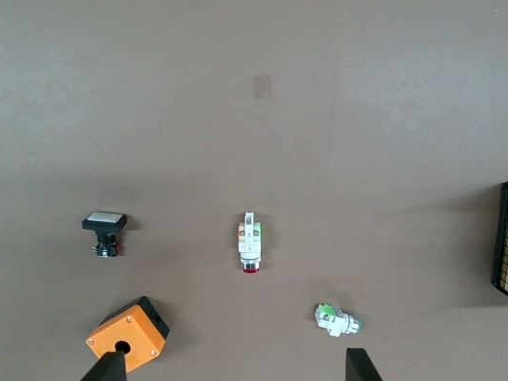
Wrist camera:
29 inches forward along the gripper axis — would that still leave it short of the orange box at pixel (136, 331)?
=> No
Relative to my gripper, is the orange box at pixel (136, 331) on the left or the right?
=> left
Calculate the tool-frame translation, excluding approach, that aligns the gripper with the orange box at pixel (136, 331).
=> 6.3 inches left, 4.8 inches down
